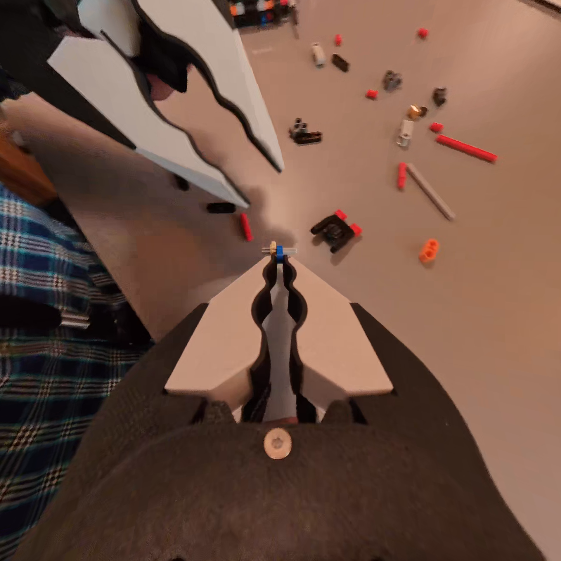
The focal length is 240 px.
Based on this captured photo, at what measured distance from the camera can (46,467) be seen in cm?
11.2

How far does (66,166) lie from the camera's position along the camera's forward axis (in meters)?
0.221

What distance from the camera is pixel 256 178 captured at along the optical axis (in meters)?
0.203

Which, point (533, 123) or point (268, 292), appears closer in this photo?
point (268, 292)

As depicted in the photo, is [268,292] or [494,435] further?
[494,435]

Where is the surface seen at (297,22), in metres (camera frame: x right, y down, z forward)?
(0.018, -0.269, 0.246)

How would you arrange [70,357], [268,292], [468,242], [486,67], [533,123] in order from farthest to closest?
[486,67], [533,123], [468,242], [70,357], [268,292]

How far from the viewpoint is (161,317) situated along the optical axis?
171mm

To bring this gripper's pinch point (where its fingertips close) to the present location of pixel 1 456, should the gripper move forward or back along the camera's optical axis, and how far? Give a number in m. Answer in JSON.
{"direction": "back", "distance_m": 0.053}

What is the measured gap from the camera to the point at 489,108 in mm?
206

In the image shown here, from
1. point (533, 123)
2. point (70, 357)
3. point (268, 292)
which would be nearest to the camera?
point (268, 292)

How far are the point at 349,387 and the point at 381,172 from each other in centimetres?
18.8

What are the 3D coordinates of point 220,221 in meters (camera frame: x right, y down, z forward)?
(-0.049, -0.048, 0.192)

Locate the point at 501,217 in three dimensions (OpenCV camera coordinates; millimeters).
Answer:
(164, -46, 175)

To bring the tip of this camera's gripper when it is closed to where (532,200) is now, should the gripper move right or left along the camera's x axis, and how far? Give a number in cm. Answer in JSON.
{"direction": "right", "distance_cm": 18.9}

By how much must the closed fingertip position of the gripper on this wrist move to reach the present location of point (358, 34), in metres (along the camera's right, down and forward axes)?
(0.083, -0.245, 0.097)

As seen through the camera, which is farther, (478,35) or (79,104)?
(478,35)

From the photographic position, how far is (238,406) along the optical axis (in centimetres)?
7.2

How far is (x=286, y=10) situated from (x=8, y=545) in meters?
0.462

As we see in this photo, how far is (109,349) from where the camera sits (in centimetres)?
15.9

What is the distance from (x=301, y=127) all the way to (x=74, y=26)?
15.5 cm

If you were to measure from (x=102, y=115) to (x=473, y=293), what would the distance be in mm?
236

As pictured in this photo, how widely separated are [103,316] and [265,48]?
12.11 inches

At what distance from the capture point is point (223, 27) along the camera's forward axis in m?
0.106

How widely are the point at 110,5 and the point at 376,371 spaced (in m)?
0.191

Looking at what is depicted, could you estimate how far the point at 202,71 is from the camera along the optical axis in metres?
0.119

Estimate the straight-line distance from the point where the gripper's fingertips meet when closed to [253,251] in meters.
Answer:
0.037
